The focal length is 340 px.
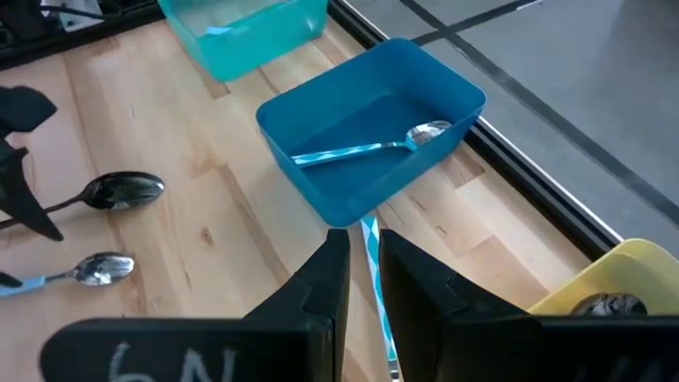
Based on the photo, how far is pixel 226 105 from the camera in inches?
15.96

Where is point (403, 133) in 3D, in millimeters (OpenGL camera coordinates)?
(71, 59, -372)

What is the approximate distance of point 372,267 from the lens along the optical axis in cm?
28.4

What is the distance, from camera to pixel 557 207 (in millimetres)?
307

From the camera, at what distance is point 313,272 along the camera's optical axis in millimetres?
76

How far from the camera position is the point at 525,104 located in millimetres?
1569

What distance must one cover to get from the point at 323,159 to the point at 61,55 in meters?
0.406

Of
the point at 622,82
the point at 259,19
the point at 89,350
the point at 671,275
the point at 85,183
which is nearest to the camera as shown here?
the point at 89,350

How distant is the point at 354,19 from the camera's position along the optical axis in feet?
1.544

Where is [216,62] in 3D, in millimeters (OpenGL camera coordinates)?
(-140, 146, -400)

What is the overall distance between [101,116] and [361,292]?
1.179 ft

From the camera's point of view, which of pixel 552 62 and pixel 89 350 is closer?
pixel 89 350

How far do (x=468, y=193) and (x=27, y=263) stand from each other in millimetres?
408

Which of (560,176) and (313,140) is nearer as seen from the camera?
(313,140)

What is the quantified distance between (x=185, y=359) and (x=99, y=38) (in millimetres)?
592

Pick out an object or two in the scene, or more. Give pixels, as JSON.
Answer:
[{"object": "spoon", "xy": [373, 253]}]

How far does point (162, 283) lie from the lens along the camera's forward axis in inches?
11.48

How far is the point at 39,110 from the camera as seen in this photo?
25.6cm
